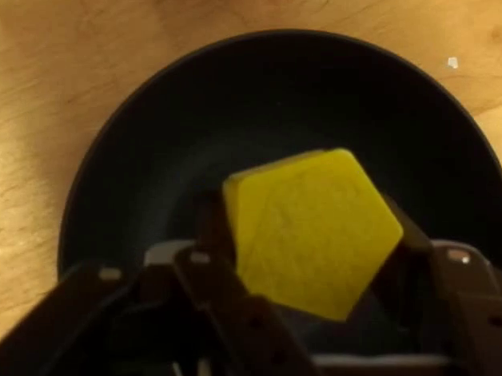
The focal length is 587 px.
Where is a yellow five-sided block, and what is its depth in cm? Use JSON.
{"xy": [316, 233], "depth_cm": 14.3}
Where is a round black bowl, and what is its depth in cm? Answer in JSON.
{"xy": [280, 81], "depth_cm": 23.5}
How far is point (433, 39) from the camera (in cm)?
28.4
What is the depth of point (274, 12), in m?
0.279
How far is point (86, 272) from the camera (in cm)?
11.8
